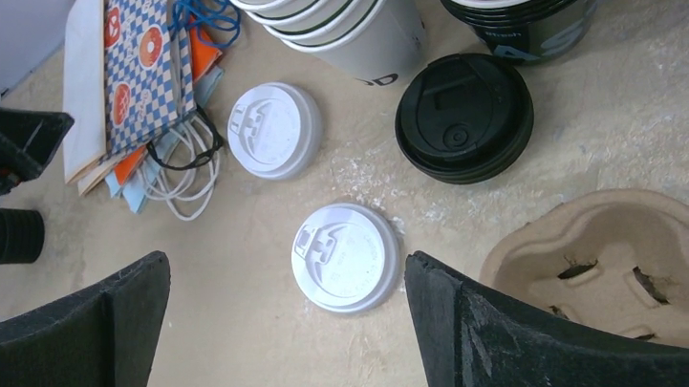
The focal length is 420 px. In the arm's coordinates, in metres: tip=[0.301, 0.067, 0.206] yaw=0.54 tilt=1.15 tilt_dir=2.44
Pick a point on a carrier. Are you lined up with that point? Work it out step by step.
Carrier: at (596, 258)
Going straight down, the gripper lands at: (446, 268)
Error right in the image ~ 0.092 m
Error up in the image ~ 0.003 m
Image right, in the arm's axes = (cos(yaw), sin(yaw)) = (cos(0.54), sin(0.54)) = (0.858, 0.514)
Image up, in the arm's axes = (-sin(yaw), cos(yaw)) = (-0.514, 0.858)
Move = error right * image right + error up * image up = 0.092 * (0.858, 0.514) + 0.003 * (-0.514, 0.858) = (0.077, 0.050) m
Target = tip + move = (0.301, 0.067) + (0.077, 0.050) = (0.378, 0.117) m
Length of the move = sqrt(0.077**2 + 0.050**2) = 0.092 m
Lined up (within 0.02 m)? 0.092 >= 0.02, so no
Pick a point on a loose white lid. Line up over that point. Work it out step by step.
Loose white lid: at (345, 256)
Going straight down, the gripper lands at: (446, 268)
Error right in the image ~ -0.071 m
Error up in the image ~ 0.010 m
Image right, in the arm's axes = (cos(yaw), sin(yaw)) = (cos(0.54), sin(0.54)) = (0.858, 0.514)
Image up, in the arm's axes = (-sin(yaw), cos(yaw)) = (-0.514, 0.858)
Move = error right * image right + error up * image up = -0.071 * (0.858, 0.514) + 0.010 * (-0.514, 0.858) = (-0.066, -0.028) m
Target = tip + move = (0.301, 0.067) + (-0.066, -0.028) = (0.235, 0.039) m
Length of the move = sqrt((-0.066)**2 + (-0.028)**2) = 0.072 m
Lined up to begin with (within 0.02 m)? 0.072 >= 0.02, so no
